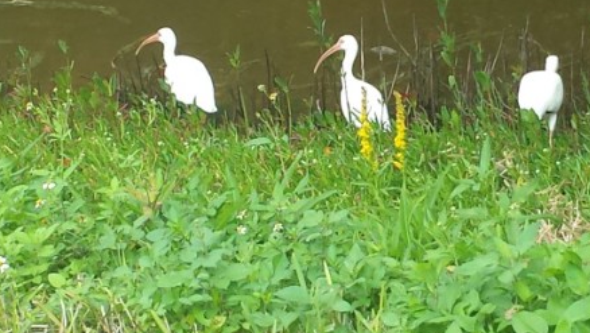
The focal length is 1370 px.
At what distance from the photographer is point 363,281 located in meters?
3.52

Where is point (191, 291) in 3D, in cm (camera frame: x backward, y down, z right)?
(-356, 32, -27)

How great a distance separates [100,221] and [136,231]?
23 centimetres

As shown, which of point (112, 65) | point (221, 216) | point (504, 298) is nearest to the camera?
point (504, 298)

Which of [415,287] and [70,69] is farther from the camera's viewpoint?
[70,69]

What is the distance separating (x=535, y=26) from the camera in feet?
25.9

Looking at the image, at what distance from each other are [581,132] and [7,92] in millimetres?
3324

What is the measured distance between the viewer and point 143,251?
3.84 metres

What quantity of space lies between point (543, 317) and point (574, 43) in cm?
473

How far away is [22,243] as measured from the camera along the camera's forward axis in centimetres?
387

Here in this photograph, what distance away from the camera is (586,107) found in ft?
20.5

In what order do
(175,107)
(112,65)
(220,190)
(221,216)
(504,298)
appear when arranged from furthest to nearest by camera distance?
1. (112,65)
2. (175,107)
3. (220,190)
4. (221,216)
5. (504,298)

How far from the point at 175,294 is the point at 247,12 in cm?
511

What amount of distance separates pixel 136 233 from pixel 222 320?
510 mm

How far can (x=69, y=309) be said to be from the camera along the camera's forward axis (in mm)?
3664

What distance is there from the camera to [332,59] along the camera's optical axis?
739 cm

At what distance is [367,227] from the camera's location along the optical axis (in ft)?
12.8

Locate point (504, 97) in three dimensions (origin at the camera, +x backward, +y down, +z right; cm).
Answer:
(-589, -30, 90)

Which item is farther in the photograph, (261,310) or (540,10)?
(540,10)

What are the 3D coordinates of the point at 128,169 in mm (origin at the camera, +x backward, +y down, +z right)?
(-4732, 9, -569)

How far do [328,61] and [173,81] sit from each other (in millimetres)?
1230

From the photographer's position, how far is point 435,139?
495 centimetres

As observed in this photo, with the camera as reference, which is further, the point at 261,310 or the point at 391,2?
the point at 391,2
